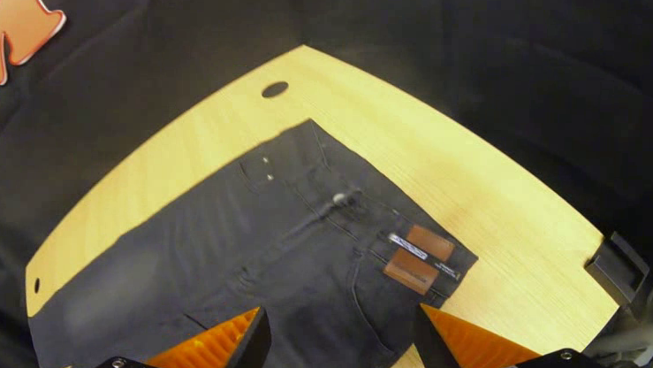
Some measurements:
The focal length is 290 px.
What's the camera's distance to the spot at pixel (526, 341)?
Approximately 0.178m.
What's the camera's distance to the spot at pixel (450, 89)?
Approximately 0.741m.
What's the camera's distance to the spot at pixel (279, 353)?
Approximately 0.218m.
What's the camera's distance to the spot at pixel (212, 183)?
Approximately 0.390m.
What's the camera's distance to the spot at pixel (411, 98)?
Approximately 0.408m.
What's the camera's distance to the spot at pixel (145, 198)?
Approximately 0.432m.
